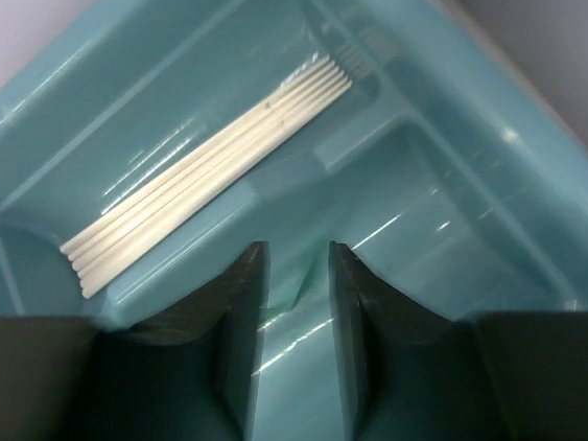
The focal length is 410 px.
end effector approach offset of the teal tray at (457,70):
2.2 inches
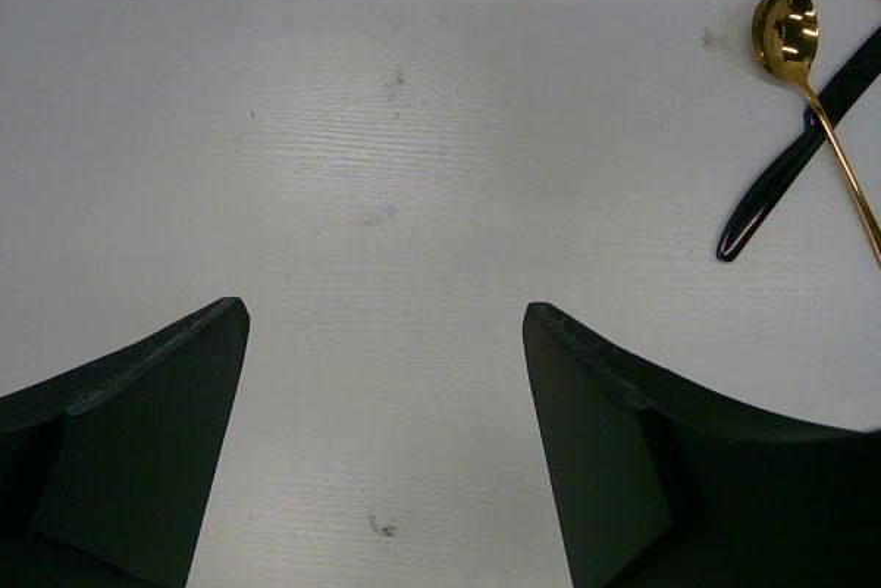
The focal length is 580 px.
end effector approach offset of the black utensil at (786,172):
6.5 inches
